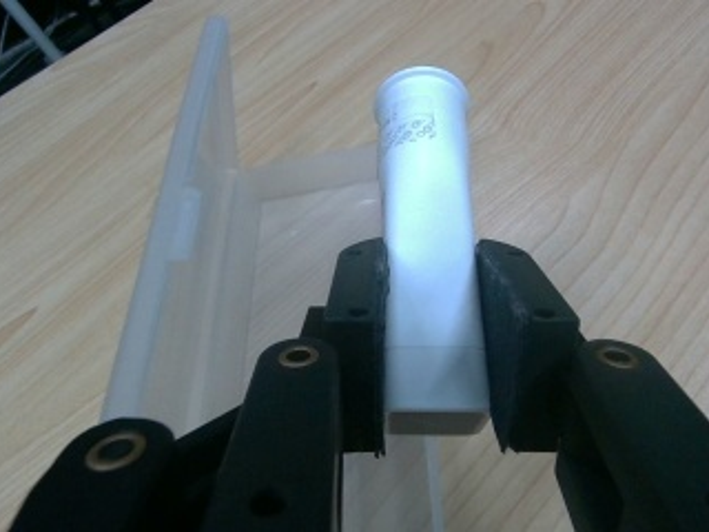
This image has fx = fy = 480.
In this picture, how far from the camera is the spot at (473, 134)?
21.7 cm.

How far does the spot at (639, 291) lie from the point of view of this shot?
16.0 cm.

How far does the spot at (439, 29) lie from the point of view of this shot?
26.3 cm.

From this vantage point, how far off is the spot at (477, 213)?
19.3 cm.

